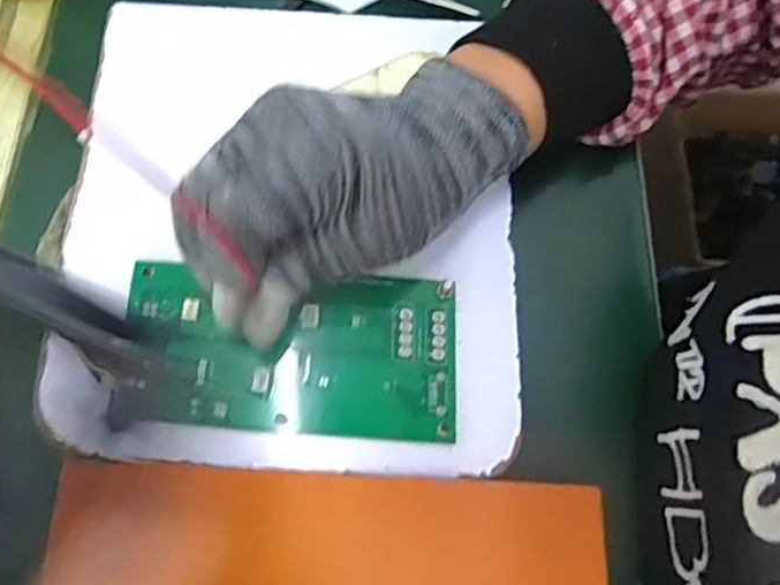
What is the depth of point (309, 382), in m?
0.277
